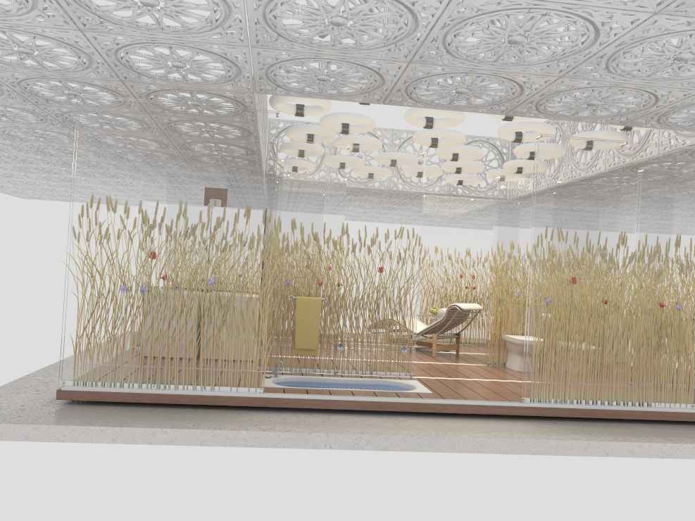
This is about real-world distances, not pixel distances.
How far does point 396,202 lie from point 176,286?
9.01ft

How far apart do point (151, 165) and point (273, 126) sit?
45.7 inches

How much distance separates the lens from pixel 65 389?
5.53 meters

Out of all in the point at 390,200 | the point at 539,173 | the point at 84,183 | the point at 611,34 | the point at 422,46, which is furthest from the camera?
the point at 390,200

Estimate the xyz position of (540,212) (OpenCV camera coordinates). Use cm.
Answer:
(187, -46, 605)

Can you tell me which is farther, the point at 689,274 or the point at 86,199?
the point at 689,274

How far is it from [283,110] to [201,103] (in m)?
1.21

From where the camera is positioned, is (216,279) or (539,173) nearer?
(216,279)

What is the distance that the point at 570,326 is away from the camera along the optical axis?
239 inches

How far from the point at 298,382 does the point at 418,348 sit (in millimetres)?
3801

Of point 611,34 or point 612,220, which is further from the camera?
point 612,220

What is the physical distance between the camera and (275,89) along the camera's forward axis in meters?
5.72

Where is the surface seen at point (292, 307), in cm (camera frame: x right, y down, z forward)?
(-62, 53, 700)

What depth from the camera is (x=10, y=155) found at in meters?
10.4

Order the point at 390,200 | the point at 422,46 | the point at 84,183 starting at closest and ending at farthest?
the point at 422,46 → the point at 84,183 → the point at 390,200

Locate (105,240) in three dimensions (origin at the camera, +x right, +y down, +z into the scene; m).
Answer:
(-2.16, -0.18, 5.57)

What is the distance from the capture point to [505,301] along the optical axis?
859 centimetres

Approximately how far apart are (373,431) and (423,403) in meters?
0.82

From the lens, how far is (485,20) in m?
3.94

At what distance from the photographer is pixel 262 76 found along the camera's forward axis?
535cm

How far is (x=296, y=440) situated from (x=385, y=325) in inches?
91.7

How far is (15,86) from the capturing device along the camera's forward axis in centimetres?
617

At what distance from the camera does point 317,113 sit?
7.34 metres
